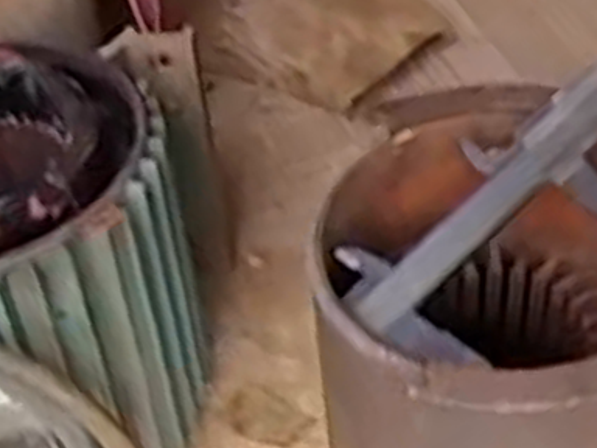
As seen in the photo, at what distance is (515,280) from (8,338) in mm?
191

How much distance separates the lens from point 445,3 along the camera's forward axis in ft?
2.588

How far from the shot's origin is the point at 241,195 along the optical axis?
679mm

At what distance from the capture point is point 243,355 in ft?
1.968

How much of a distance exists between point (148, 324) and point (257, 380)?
4.43 inches

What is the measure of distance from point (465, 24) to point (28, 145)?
0.359 metres

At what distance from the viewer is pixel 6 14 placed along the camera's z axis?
0.611 m

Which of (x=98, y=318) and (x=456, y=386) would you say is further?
(x=98, y=318)

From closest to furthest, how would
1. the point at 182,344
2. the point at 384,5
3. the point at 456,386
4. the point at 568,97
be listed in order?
the point at 456,386 → the point at 568,97 → the point at 182,344 → the point at 384,5

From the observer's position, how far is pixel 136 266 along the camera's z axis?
46.7cm

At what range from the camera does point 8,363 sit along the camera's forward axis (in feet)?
1.351

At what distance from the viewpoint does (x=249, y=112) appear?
29.70 inches

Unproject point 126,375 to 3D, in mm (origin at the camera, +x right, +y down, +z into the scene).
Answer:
(-71, 63, 489)

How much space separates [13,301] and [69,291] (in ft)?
0.076

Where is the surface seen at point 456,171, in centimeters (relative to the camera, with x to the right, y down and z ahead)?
(5.9, -1.9, 43.6)

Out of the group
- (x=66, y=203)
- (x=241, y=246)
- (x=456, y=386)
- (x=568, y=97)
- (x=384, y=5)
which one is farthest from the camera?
(x=384, y=5)

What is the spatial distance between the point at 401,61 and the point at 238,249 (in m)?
0.173

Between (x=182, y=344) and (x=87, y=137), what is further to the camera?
(x=182, y=344)

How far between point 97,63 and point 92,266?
0.360 ft

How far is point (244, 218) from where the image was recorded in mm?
669

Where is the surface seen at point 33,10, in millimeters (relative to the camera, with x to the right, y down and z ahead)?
(-138, -111, 623)

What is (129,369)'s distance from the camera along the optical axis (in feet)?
1.601
